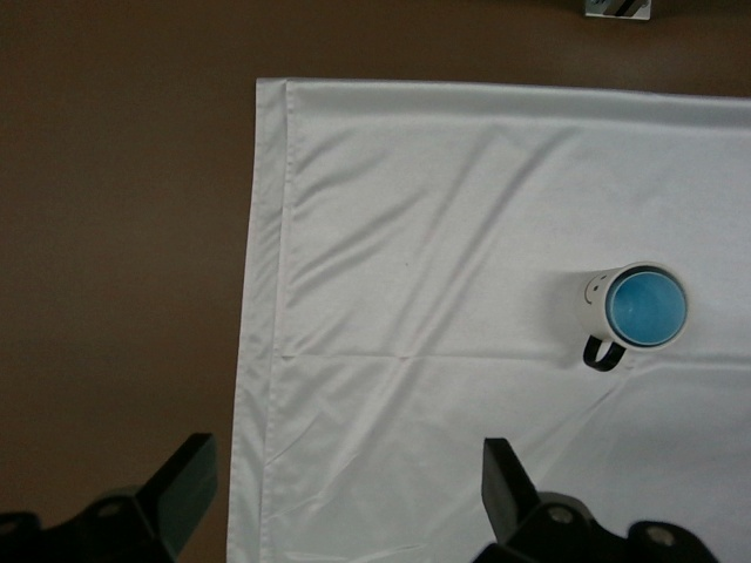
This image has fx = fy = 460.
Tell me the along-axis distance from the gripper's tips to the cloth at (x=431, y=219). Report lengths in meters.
0.412 m.

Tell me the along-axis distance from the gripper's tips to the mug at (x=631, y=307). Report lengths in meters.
0.309 m.

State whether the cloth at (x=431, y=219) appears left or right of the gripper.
Right.

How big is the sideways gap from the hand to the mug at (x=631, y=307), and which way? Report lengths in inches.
Right by 10.7 in.

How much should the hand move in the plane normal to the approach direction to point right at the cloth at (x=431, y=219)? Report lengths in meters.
Right by 0.074 m and up by 0.109 m.

